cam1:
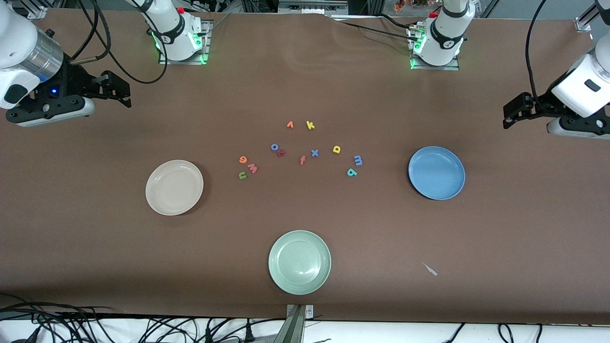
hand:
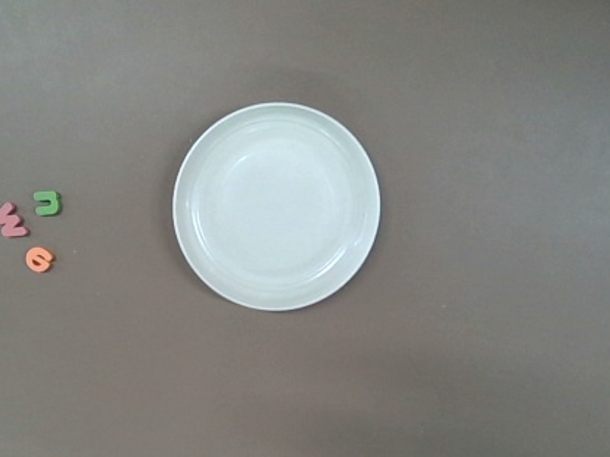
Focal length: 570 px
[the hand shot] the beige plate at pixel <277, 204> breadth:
0.201 meters
